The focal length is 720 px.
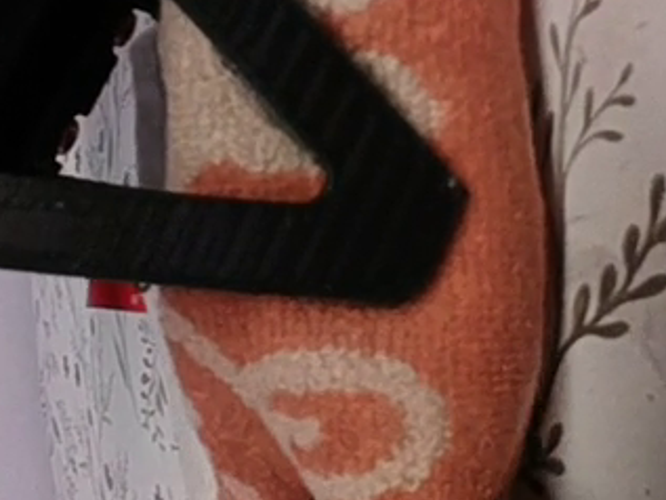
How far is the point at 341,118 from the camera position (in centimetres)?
7.8

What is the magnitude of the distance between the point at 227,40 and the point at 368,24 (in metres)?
0.017

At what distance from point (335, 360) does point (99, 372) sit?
11.79 inches

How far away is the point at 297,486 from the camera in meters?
0.092

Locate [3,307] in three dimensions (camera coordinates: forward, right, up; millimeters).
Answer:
(572, -282, -55)

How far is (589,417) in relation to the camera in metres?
0.093

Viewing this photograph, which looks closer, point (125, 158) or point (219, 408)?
point (219, 408)

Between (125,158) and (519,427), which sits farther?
(125,158)

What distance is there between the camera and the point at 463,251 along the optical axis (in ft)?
0.272

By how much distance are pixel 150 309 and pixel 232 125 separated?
0.194 m

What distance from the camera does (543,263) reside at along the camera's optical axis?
0.090m

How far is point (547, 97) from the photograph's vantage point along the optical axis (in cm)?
9.7

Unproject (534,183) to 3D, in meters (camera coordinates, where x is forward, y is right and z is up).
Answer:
(0.091, 0.026, 0.008)

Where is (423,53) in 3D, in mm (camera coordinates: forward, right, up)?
(82, 11, 23)

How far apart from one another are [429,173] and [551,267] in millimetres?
29

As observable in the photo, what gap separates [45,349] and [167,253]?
19.40 inches

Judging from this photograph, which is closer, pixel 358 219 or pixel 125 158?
pixel 358 219

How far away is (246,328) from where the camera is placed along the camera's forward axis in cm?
8.5

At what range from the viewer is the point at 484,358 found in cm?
8.2

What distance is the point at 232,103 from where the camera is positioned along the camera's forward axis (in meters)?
0.083

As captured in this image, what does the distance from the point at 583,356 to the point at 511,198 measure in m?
0.026
